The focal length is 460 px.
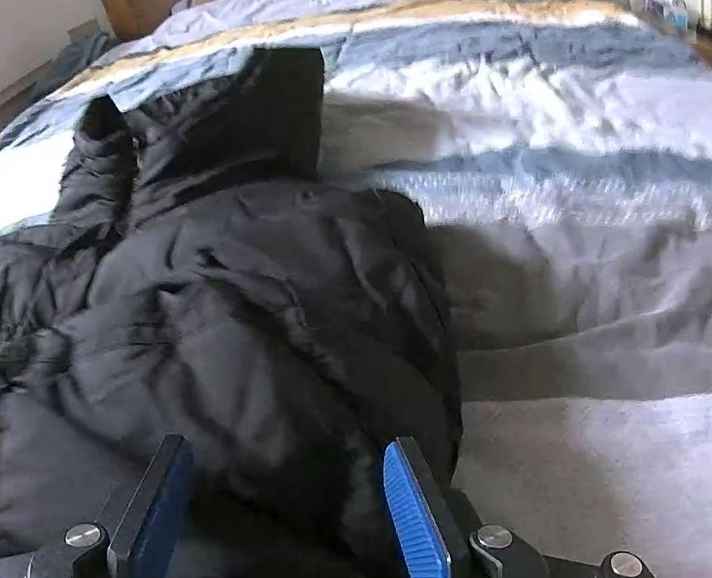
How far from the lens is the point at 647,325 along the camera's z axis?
225 mm

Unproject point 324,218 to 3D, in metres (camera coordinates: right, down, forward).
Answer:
(-0.014, -0.033, 0.217)

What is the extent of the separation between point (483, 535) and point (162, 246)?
0.873ft

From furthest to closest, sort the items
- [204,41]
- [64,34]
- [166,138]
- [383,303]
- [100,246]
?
[64,34] > [204,41] > [166,138] > [100,246] > [383,303]

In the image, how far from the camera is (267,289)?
169mm

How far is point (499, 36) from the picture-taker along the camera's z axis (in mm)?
708

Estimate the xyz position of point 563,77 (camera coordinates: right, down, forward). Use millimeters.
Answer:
(285, -284, 534)

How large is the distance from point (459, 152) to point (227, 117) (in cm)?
20.3

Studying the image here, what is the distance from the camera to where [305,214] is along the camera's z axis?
0.729 feet

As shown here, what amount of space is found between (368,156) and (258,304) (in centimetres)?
28.7

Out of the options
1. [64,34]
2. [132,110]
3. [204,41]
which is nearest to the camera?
[132,110]

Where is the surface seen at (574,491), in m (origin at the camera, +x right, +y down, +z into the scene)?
(0.098, 0.084, 0.173)

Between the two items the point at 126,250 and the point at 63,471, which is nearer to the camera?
the point at 63,471

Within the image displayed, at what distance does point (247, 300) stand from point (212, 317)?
0.015 m

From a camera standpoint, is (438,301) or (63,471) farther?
(438,301)

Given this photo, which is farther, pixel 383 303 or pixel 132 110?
pixel 132 110

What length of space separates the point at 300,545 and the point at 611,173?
14.34 inches

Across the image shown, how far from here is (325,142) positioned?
45.3 cm

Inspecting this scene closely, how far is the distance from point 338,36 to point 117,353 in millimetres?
882

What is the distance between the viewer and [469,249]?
296 millimetres

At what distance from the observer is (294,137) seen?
380mm

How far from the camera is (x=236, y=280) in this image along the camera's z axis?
0.572 ft

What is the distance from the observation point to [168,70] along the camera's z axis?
90.9cm
